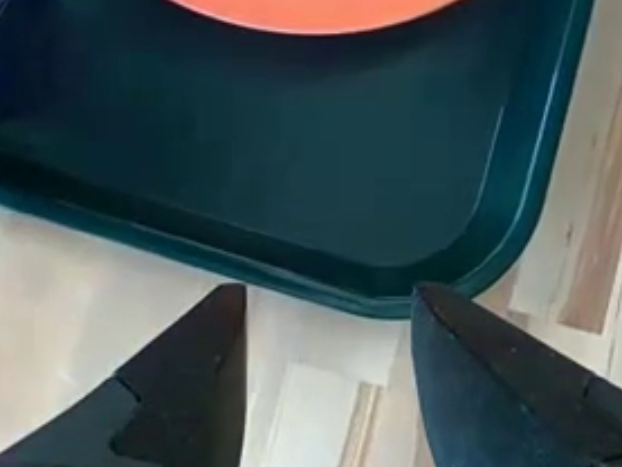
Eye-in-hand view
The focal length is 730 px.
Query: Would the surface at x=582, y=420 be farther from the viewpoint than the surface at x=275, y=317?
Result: No
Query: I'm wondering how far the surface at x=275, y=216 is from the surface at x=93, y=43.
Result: 11.2 centimeters
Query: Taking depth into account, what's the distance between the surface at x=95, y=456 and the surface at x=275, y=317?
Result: 26.2 centimeters
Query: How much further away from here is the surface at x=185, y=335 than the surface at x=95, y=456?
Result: 2.7 centimeters
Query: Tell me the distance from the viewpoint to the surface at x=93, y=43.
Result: 31.5 centimeters
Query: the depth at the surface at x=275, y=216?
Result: 31.9 centimeters
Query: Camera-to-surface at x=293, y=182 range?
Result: 32.1 centimeters
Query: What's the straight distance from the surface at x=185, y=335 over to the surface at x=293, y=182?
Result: 23.8 centimeters
